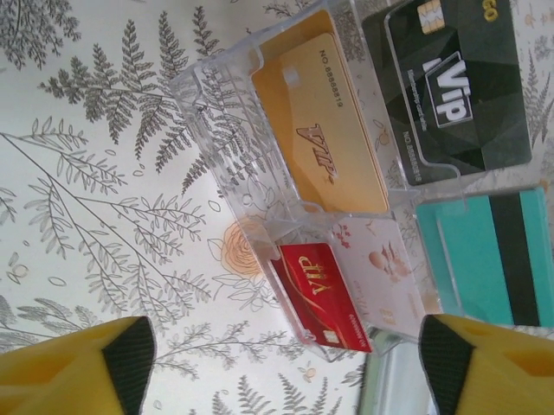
1. To move the teal card at (492, 255) toward the middle of the image, do I slide it left or right?
A: right B: left
B
2. If you index the photo as a matrix with rows counted from the top, does the red VIP card at (325, 294) sit in a later row than the black VIP card at (454, 82)?
A: yes B: no
A
3. If a laser pointer's dot moved from the black VIP card at (454, 82) to the red VIP card at (325, 294) on a screen displaying this picture, would it travel right or left?
A: left B: right
A
4. Rotate the picture 90 degrees clockwise: which edge, bottom or top, is the black VIP card at (454, 82) now closer to?
A: top B: bottom
B
